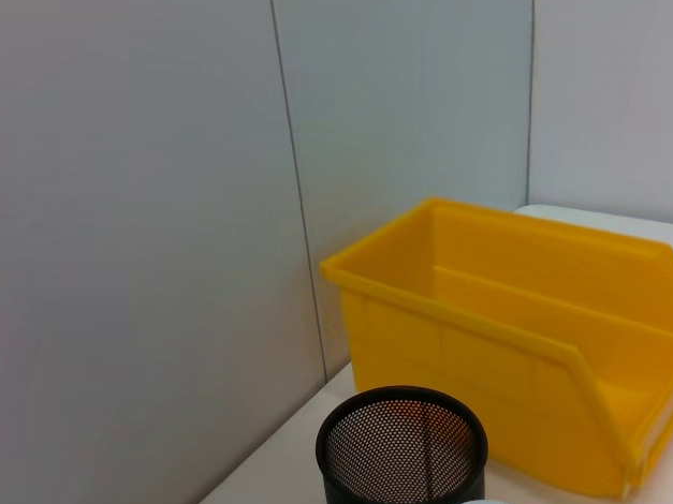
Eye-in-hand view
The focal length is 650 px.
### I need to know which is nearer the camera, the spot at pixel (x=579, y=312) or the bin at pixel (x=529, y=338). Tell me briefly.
It's the bin at pixel (x=529, y=338).

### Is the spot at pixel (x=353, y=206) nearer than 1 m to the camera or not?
Yes.

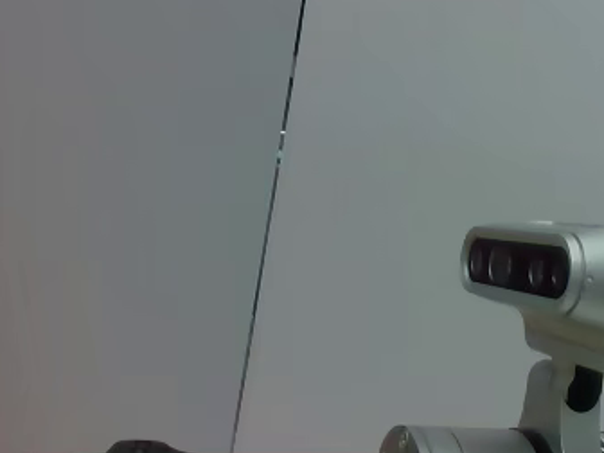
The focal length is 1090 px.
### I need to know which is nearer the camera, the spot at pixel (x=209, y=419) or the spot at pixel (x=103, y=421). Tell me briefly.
It's the spot at pixel (x=103, y=421).

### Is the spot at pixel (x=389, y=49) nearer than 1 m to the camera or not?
Yes.

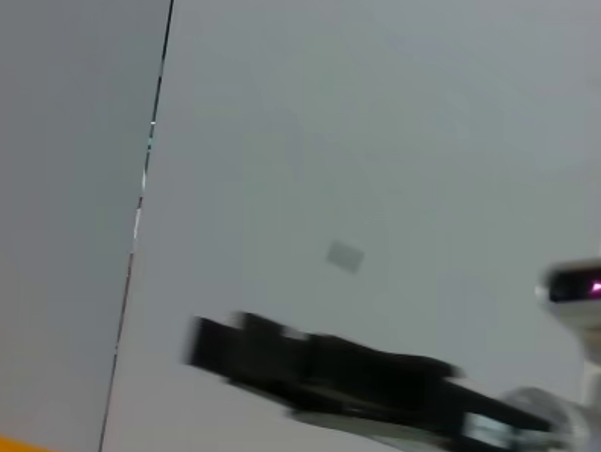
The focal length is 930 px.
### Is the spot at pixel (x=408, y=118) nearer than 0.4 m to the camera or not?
No.

